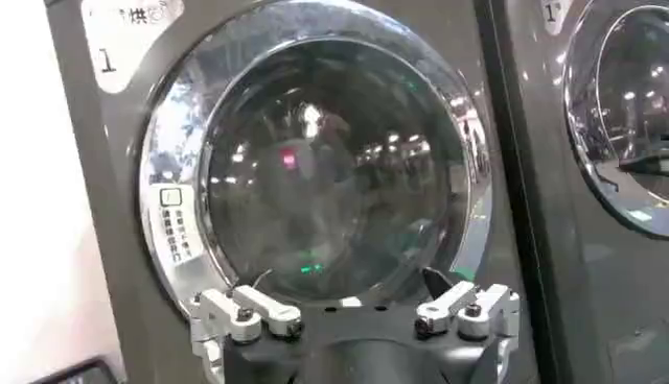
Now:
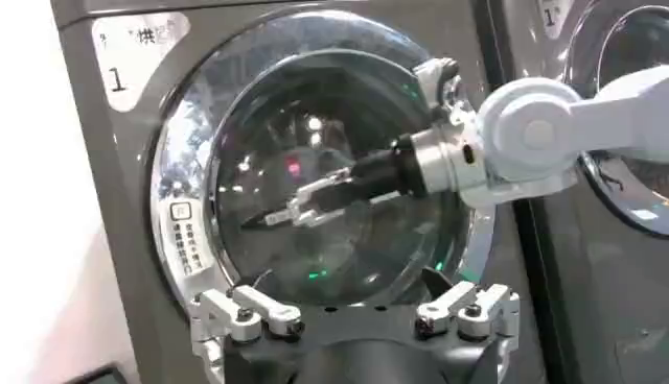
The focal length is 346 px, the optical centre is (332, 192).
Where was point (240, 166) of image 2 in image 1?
[233, 156]
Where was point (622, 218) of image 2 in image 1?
[618, 218]
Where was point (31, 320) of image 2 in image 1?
[15, 312]
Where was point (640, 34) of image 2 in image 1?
[638, 34]
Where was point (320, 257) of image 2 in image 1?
[313, 250]
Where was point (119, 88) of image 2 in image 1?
[109, 69]
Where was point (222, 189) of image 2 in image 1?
[214, 179]
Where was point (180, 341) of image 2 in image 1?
[166, 333]
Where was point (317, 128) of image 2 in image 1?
[313, 120]
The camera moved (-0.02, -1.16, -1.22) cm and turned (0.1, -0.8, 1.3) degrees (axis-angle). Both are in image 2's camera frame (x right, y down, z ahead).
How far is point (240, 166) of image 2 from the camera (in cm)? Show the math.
In image 1: (233, 156)
Lens distortion: small
Without the rotation = (233, 156) rotated by (-0.1, 0.8, -1.3) degrees = (237, 159)
Disparity in y = 159 - 166 = -7 px, too small to triangulate
Depth: about 51.6 cm
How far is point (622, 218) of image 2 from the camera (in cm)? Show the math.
In image 1: (618, 218)
Lens distortion: small
Without the rotation = (618, 218) rotated by (-0.1, 0.8, -1.3) degrees = (627, 212)
Disparity in y = 212 - 218 = -6 px, too small to triangulate
Depth: about 68.9 cm
